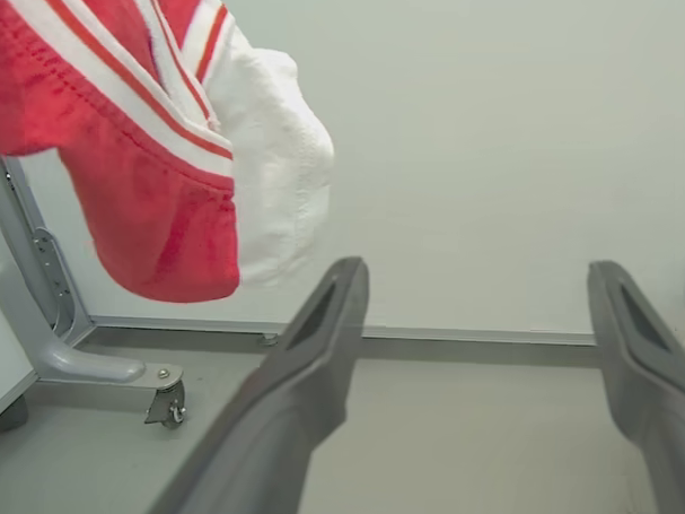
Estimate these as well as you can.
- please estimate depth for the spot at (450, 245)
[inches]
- 30.4 in
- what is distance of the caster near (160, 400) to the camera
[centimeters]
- 86.7 cm
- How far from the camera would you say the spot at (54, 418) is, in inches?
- 37.6 in
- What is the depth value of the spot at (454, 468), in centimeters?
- 71.1 cm
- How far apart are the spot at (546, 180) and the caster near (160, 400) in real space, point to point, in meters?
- 0.639 m
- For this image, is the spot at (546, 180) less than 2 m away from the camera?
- Yes
